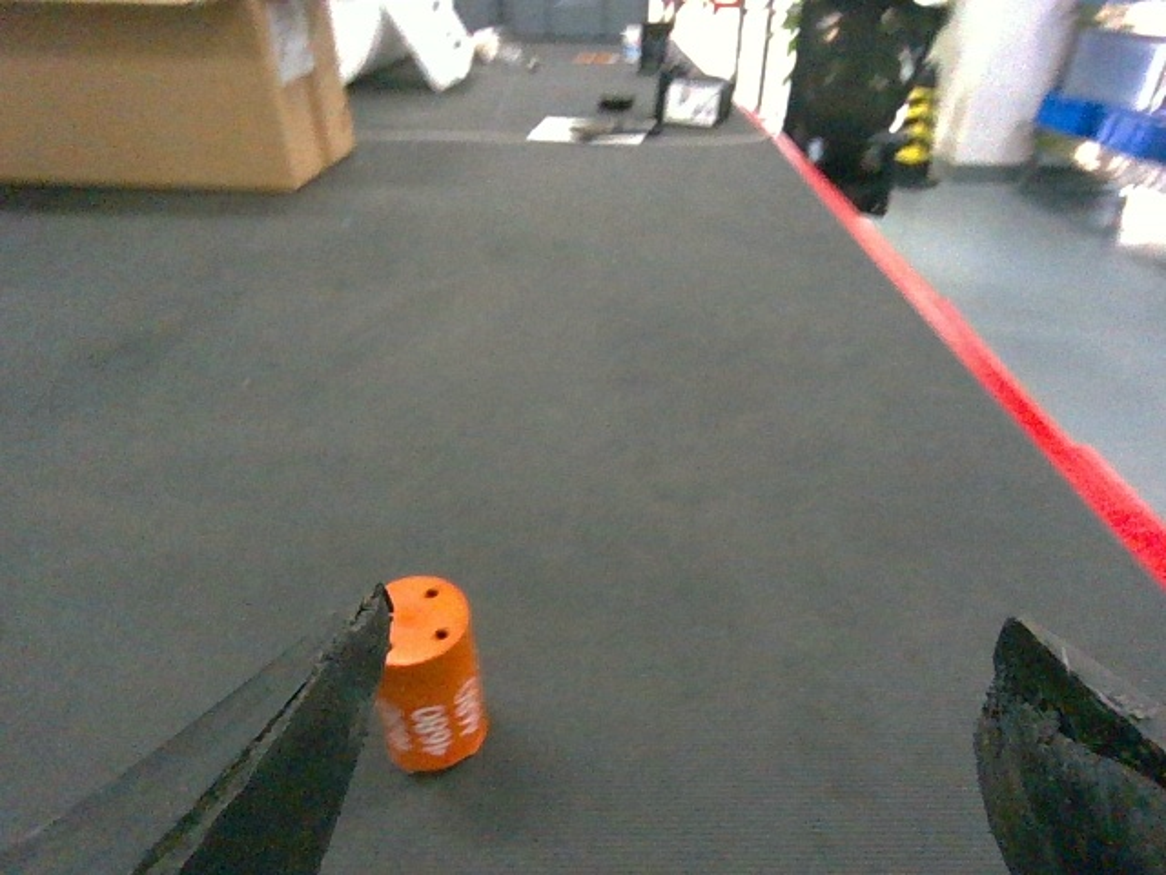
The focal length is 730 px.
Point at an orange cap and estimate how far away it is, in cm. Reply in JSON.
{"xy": [430, 706], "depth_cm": 29.4}
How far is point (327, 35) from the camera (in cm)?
112.9
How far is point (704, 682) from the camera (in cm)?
36.9
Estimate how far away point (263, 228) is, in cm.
93.3
